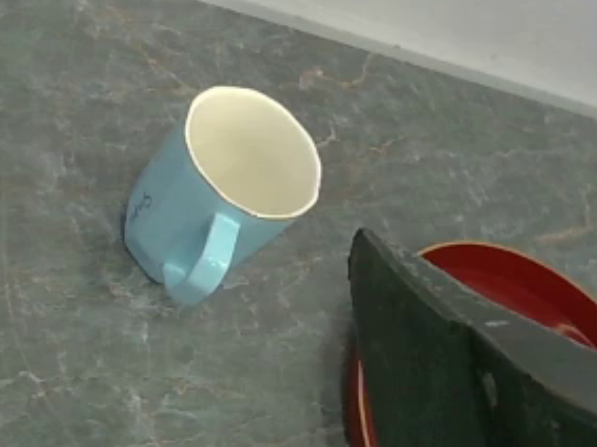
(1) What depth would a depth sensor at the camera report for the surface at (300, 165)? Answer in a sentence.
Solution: The surface at (300, 165) sits about 18.1 inches away.
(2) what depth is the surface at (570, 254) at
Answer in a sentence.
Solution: The camera is 29.2 inches from the surface at (570, 254).
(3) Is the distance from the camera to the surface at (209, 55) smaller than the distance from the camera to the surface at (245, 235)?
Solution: no
